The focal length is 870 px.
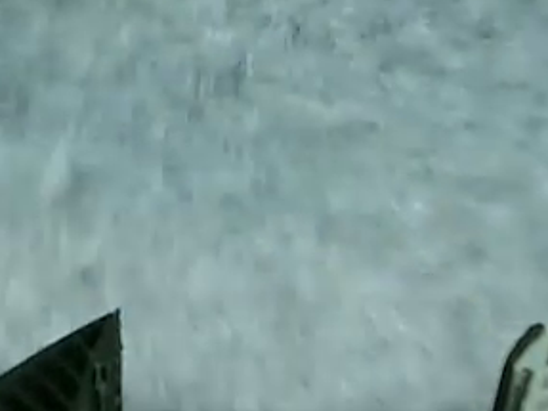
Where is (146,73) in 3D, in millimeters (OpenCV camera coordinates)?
(-21, -22, 141)

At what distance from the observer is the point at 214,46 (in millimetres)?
140

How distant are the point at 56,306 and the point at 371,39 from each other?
73 millimetres

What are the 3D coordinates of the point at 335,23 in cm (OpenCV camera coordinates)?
(1.0, -2.9, 14.1)

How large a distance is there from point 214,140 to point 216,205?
12mm

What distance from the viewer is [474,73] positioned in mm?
147

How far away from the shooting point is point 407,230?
158 mm

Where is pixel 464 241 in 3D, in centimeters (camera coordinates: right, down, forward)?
(3.3, 0.6, 16.1)

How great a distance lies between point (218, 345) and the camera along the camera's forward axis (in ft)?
0.541

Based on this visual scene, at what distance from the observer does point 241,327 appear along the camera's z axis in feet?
0.538

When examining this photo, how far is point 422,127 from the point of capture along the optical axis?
0.491 ft

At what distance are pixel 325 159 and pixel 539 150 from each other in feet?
0.116

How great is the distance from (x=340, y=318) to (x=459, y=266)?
23 millimetres

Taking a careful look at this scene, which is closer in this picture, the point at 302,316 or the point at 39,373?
the point at 39,373

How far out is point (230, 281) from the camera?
15.9 cm

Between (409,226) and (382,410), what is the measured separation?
0.041m

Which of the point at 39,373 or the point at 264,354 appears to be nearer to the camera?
the point at 39,373

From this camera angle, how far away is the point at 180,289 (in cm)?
15.9

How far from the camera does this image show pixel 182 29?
0.138 metres
